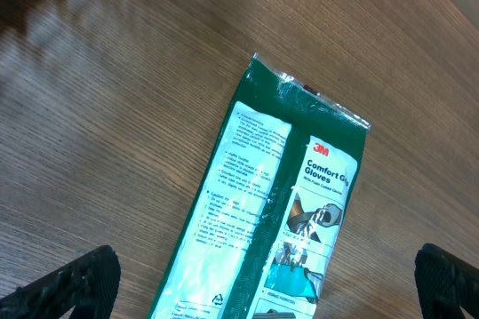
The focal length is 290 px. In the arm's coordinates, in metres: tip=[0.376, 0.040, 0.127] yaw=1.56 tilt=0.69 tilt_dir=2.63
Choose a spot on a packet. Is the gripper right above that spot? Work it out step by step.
Packet: pixel (247, 266)
Where the gripper would land: (203, 226)
Error right in the picture ≈ 0.035 m
Error up in the picture ≈ -0.031 m
Picture right, in the arm's axes = (cos(yaw), sin(yaw)) = (cos(1.56), sin(1.56)) = (0.011, 1.000)
Picture up, in the arm's axes = (-sin(yaw), cos(yaw)) = (-1.000, 0.011)
Move = error right × picture right + error up × picture up = 0.035 × (0.011, 1.000) + (-0.031) × (-1.000, 0.011) = (0.031, 0.035) m
New position = tip + move = (0.376, 0.040) + (0.031, 0.035) = (0.407, 0.075) m
Distance to move = √(0.031² + 0.035²) = 0.047 m
Lined up (within 0.02 m)? 0.047 ≥ 0.02, so no
